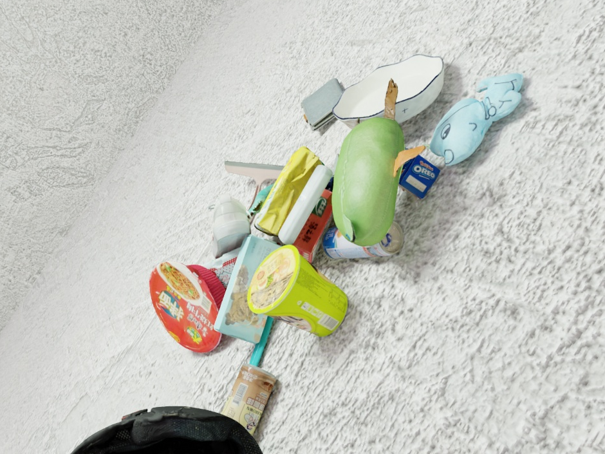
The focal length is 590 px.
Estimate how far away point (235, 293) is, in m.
0.99
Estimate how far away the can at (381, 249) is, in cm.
90.7
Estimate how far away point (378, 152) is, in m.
0.81
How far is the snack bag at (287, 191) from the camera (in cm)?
107.5
